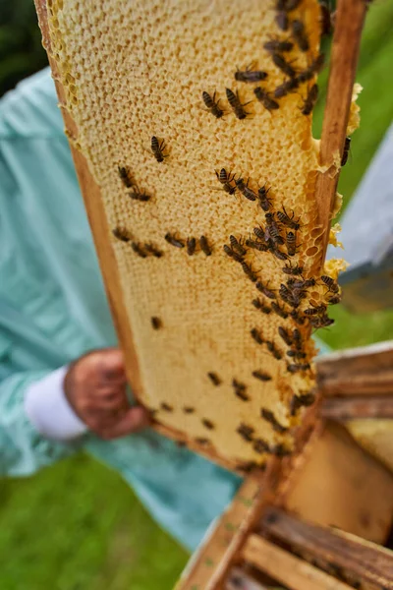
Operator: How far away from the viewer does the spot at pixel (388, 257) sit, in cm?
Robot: approximately 86.2 centimeters
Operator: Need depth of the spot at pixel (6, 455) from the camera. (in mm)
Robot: approximately 943 millimeters
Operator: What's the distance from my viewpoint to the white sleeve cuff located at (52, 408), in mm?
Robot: approximately 904 millimeters
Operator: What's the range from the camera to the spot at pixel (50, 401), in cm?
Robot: approximately 90.0 centimeters
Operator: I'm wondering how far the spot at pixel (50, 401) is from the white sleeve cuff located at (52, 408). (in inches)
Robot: approximately 0.4 inches
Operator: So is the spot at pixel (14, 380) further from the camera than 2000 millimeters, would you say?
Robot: no
